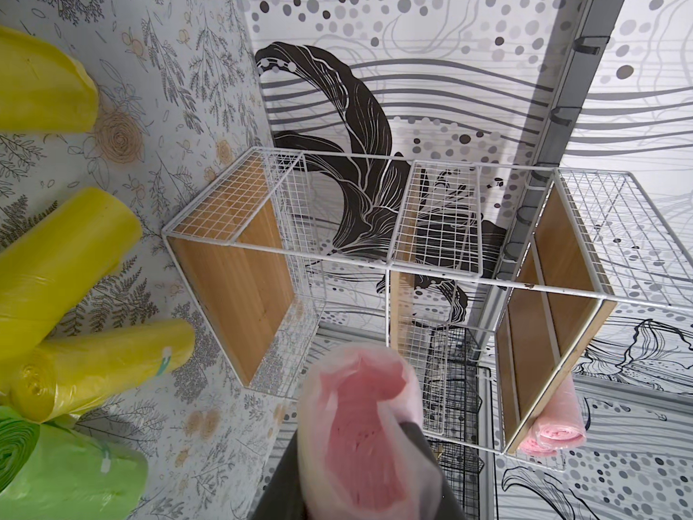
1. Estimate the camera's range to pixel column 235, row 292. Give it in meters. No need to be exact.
0.46 m, roughly.
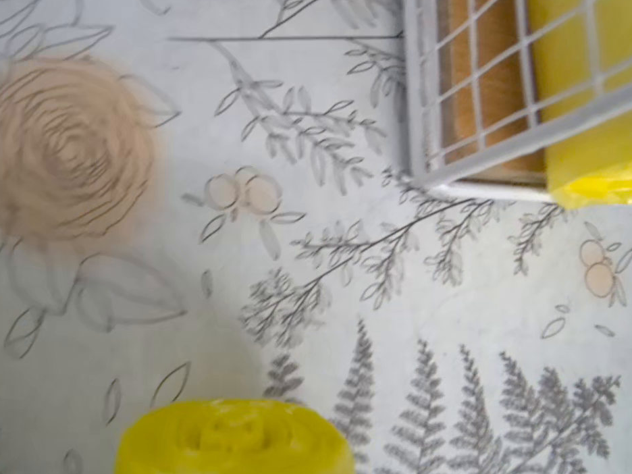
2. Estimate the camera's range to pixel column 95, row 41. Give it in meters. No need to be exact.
0.10 m, roughly.
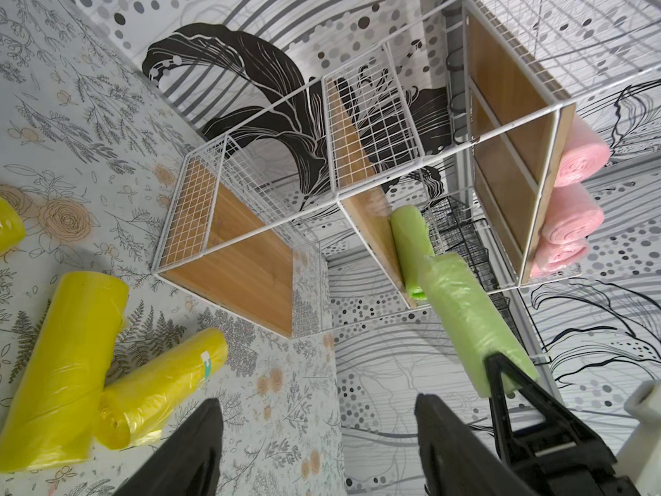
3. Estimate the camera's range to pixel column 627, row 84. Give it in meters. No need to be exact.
0.52 m, roughly.
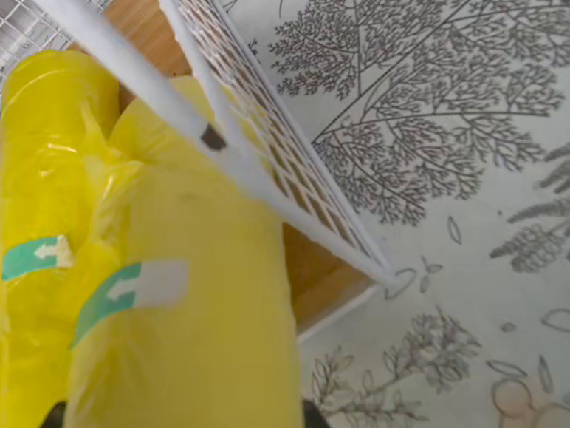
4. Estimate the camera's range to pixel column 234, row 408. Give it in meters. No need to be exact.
0.08 m, roughly.
